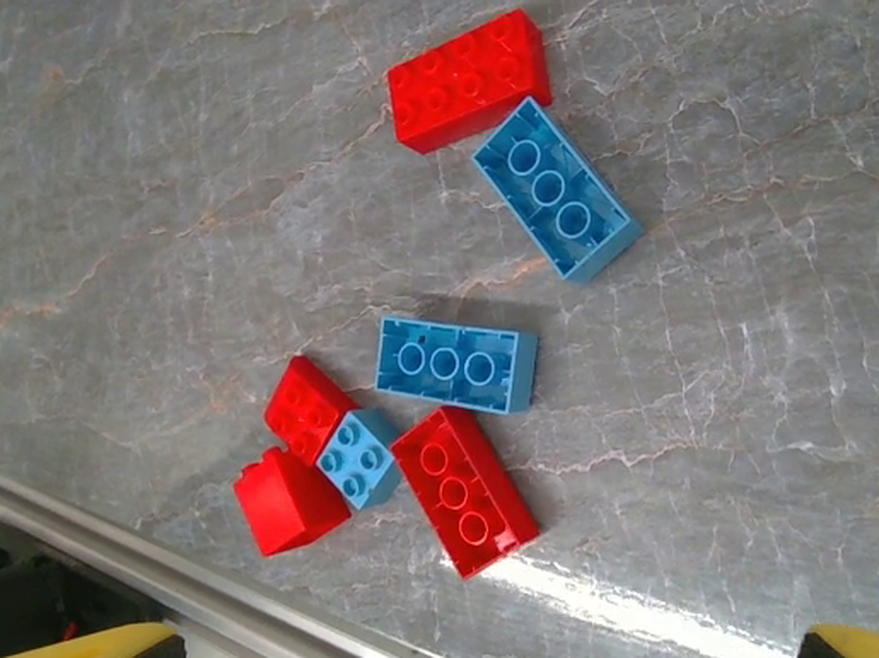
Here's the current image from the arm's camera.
If the column index for the red oblong studded plastic brick near 306,408 were accidentally copied from the red lego near 458,89, would it be too large or too small, with columns numbered left to right?
Answer:
too large
Reading the image from left to right, which do you come to first, the red lego near 458,89 or the red oblong studded plastic brick near 306,408?
Answer:
the red oblong studded plastic brick
